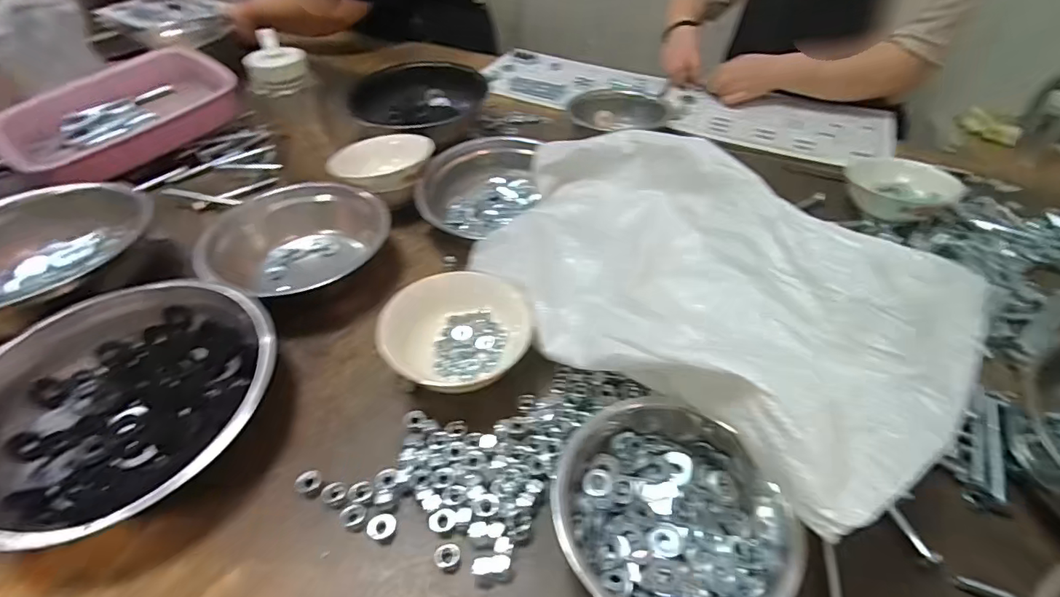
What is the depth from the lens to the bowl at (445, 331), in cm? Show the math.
Edges: (375, 331), (534, 331)
Physical size parallel to the image plane ≈ 16.2 cm
Apparent size = 534 - 375 = 159 px
Focal length ≈ 490 px
Depth = focal length × physical size / apparent size = 490 × 16.2 / 159 = 49.9 cm
